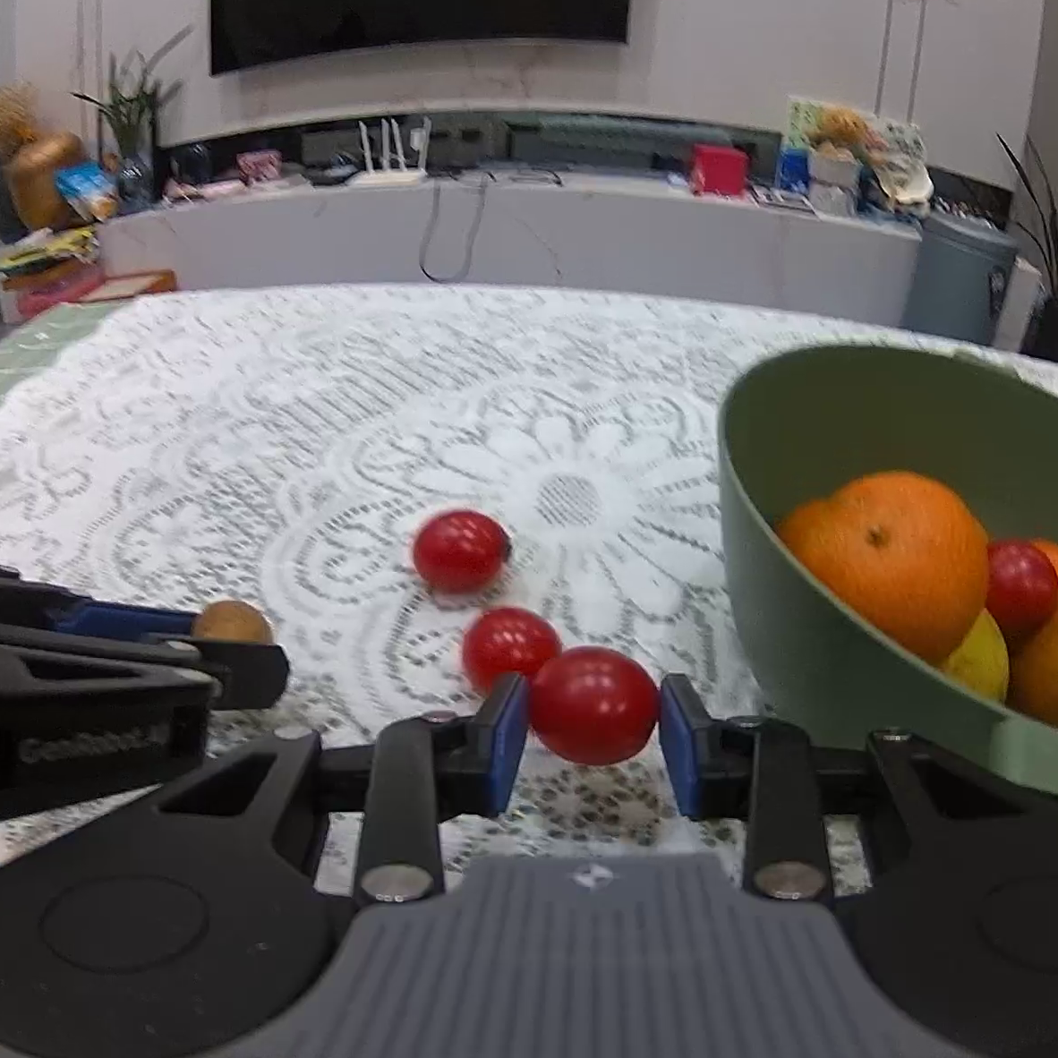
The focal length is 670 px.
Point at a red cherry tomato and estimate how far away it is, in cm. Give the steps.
Pixel: (592, 701)
Edges: (593, 647), (593, 764)
Span in pixels = 764 - 647 = 117 px
Physical span ≈ 2.5 cm
Depth = focal length · physical span / span in pixels = 670 · 2.5 / 117 = 14.3 cm
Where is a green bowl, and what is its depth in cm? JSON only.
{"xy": [816, 418], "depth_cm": 24.7}
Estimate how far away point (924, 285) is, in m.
1.409
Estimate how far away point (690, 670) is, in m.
0.220
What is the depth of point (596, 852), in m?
0.166
